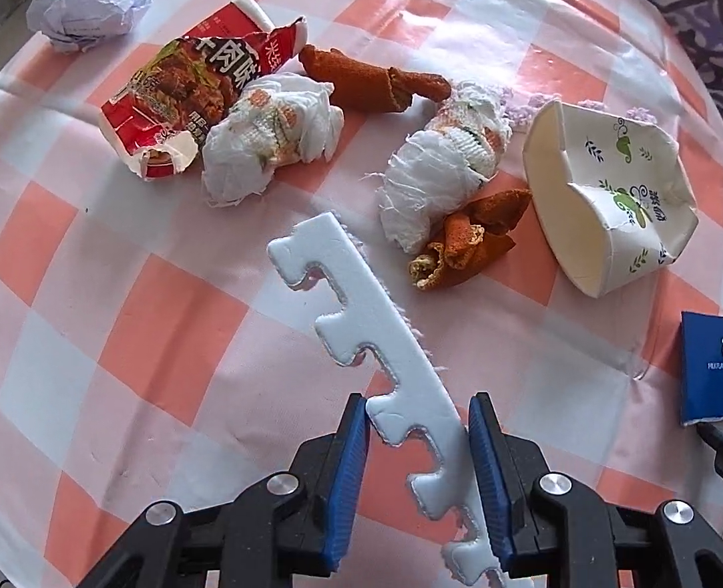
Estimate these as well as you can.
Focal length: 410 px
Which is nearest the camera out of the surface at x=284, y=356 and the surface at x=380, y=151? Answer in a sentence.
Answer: Between the surface at x=284, y=356 and the surface at x=380, y=151, the one closer to the camera is the surface at x=284, y=356.
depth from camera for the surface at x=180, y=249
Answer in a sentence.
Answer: Along the camera's viewing axis, the surface at x=180, y=249 is 168 mm out.
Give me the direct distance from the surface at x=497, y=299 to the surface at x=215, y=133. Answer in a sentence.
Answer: The real-world distance between the surface at x=497, y=299 and the surface at x=215, y=133 is approximately 136 mm.
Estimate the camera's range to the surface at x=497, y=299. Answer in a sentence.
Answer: The surface at x=497, y=299 appears at a camera distance of 167 mm.
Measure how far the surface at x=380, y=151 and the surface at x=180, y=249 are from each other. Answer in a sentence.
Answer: From the surface at x=380, y=151 to the surface at x=180, y=249 it is 101 mm.
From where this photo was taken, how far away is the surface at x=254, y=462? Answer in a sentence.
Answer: From the viewpoint of this photo, the surface at x=254, y=462 is 147 mm away.
